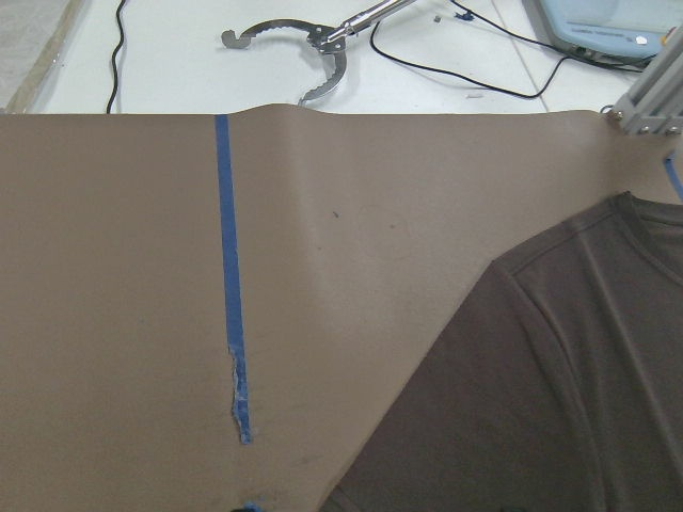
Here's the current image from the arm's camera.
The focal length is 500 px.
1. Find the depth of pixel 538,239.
Roughly 39.0 centimetres from the viewpoint.
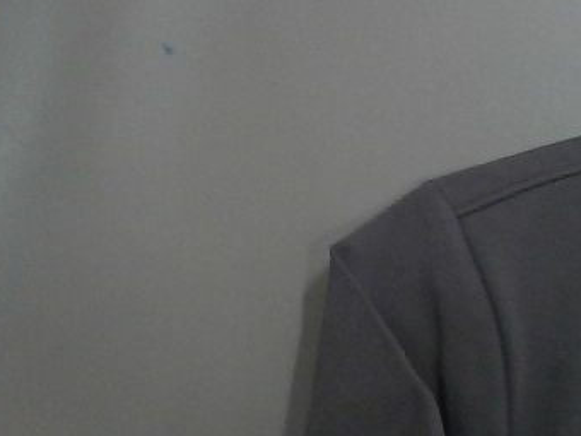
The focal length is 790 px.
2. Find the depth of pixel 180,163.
Roughly 29.6 centimetres from the viewpoint.
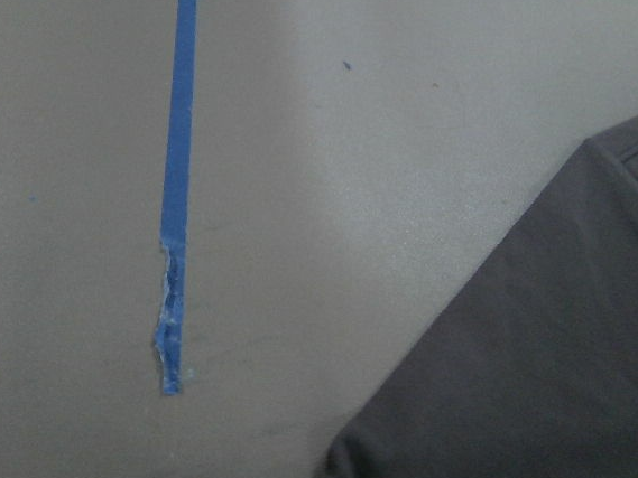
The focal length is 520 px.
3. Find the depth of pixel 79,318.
Roughly 18.2 centimetres from the viewpoint.
